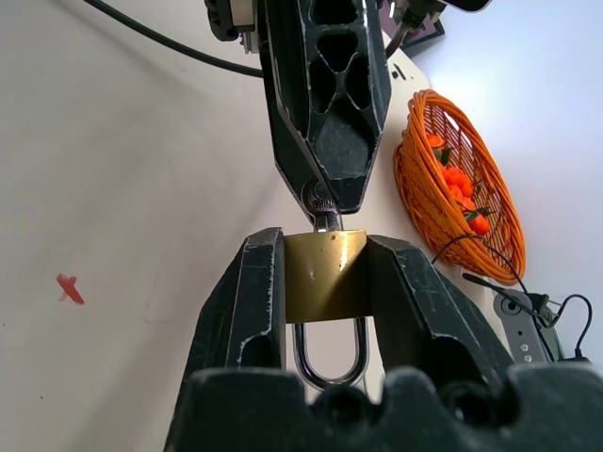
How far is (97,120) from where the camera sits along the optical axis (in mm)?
208

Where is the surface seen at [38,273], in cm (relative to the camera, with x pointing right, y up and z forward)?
(-11.4, -2.1, 16.1)

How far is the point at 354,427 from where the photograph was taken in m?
0.050

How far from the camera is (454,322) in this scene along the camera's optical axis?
6.6cm

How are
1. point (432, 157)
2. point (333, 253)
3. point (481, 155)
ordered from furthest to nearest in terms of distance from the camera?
point (481, 155) > point (432, 157) > point (333, 253)

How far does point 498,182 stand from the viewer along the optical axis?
0.576 m

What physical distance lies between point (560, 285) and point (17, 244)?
24.54 inches

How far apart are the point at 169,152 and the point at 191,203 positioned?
37mm

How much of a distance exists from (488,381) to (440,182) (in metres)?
0.351

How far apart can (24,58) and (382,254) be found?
0.212 meters

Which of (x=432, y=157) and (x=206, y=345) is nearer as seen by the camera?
(x=206, y=345)

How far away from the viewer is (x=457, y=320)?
6.6 centimetres

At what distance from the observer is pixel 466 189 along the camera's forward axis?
528 millimetres

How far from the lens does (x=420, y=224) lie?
44.9 centimetres

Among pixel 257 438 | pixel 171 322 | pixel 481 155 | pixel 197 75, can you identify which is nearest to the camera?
pixel 257 438

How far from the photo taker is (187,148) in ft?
0.818

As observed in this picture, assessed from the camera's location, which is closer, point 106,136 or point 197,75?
point 106,136

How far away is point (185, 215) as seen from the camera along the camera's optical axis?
0.229m

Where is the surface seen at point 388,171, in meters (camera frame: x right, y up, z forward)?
(0.112, 0.067, 0.462)

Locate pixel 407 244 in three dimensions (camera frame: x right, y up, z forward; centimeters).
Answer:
(2.7, -0.5, 9.3)

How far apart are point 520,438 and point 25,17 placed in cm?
27.0

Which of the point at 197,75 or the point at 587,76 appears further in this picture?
the point at 587,76
